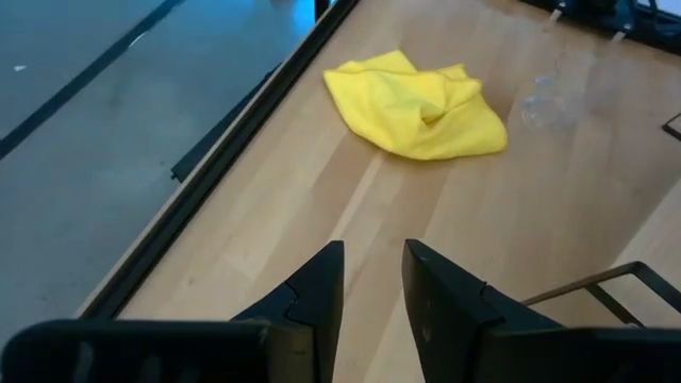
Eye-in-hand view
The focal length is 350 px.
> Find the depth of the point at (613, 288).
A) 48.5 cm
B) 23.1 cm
B
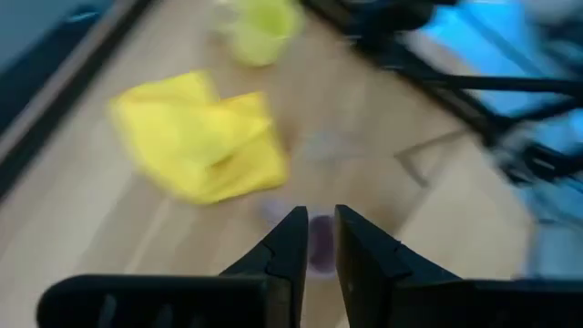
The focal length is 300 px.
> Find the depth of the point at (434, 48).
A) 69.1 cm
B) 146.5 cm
A
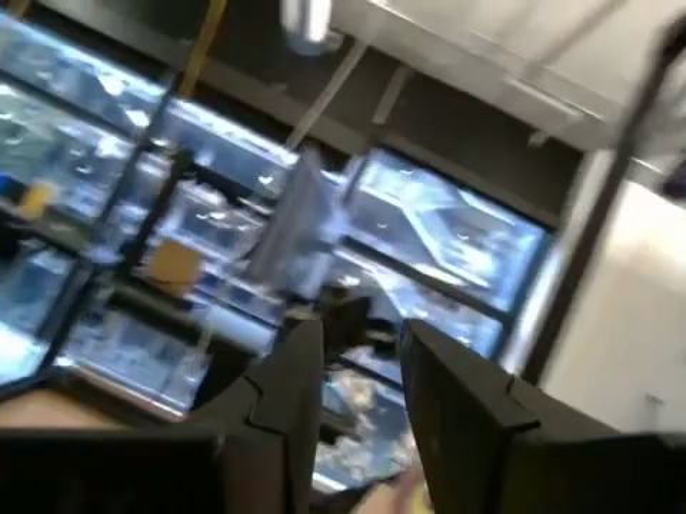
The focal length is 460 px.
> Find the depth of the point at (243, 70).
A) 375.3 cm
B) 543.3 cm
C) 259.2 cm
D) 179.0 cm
C
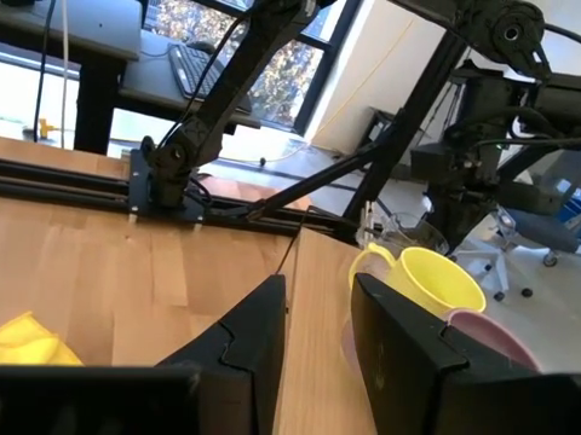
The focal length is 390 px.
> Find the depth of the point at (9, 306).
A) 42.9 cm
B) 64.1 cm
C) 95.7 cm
A
